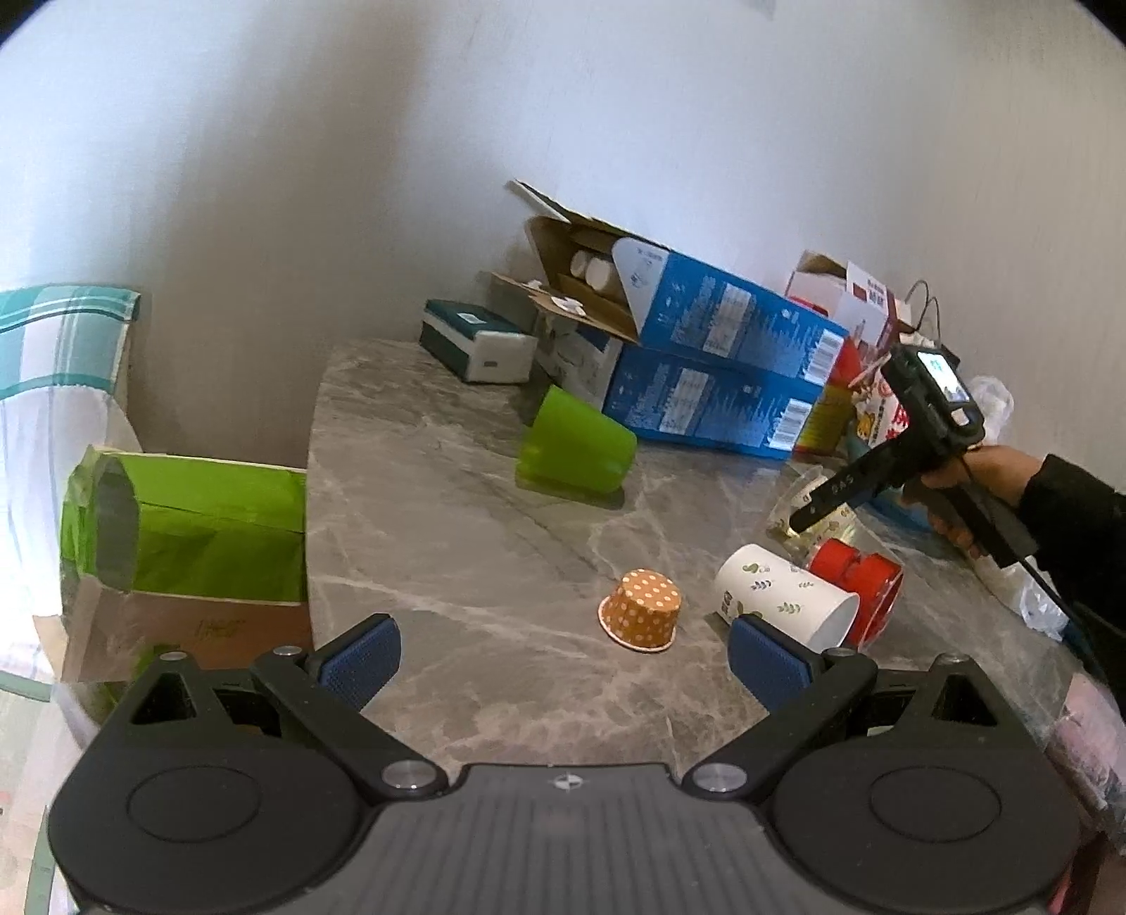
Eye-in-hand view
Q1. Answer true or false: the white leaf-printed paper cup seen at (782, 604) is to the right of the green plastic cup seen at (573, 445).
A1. true

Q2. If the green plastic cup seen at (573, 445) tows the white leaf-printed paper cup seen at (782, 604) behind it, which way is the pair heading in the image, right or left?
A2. left

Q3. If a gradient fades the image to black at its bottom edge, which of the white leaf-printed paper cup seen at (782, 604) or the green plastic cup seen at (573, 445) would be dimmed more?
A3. the white leaf-printed paper cup

